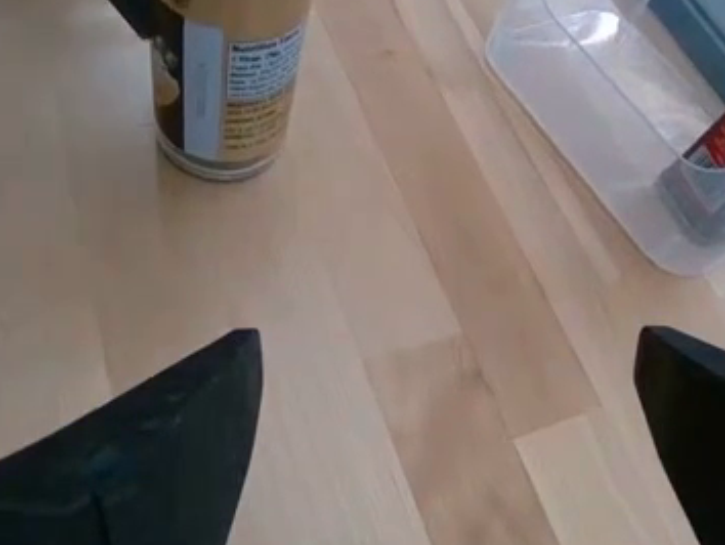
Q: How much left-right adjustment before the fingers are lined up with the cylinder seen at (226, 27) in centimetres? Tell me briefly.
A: 6.4cm left to line up with the cylinder seen at (226, 27).
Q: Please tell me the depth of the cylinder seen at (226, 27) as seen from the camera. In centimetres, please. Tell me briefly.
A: The camera is 22.3cm from the cylinder seen at (226, 27).
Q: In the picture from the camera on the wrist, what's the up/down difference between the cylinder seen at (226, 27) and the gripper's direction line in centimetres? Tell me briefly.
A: Looks like 4.8cm up.
